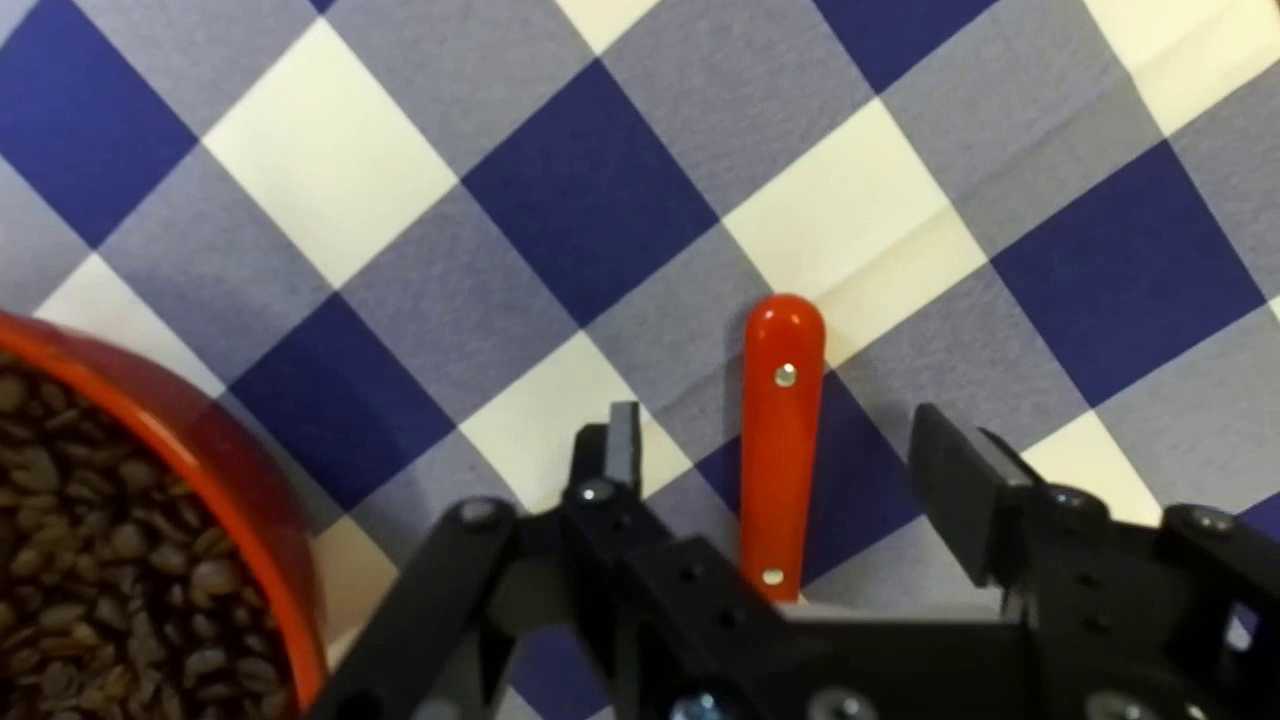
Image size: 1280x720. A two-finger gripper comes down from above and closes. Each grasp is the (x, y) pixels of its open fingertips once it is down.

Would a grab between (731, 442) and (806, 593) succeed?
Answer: No

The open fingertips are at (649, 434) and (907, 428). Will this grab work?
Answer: Yes

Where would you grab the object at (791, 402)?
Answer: [[695, 433], [856, 442]]

